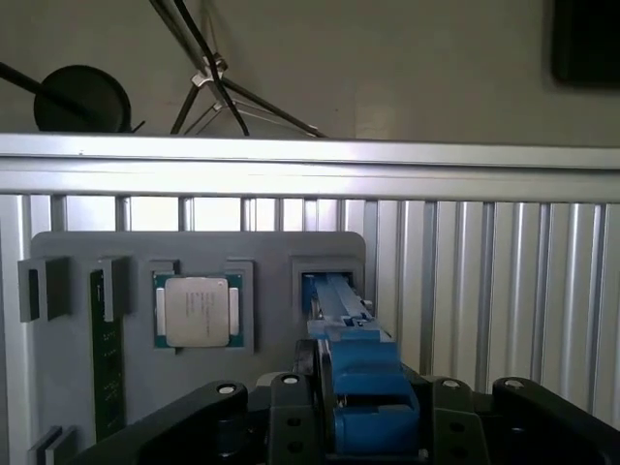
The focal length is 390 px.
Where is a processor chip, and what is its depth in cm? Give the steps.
Pixel: (197, 317)
Edges: (197, 277), (197, 346)
Apparent span = 346 - 277 = 69 px
True span ≈ 4.1 cm
Distance = focal length · true span / apparent span = 390 · 4.1 / 69 = 23.2 cm
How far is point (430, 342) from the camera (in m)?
0.26
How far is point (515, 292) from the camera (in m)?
0.27
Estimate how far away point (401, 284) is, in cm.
26.0
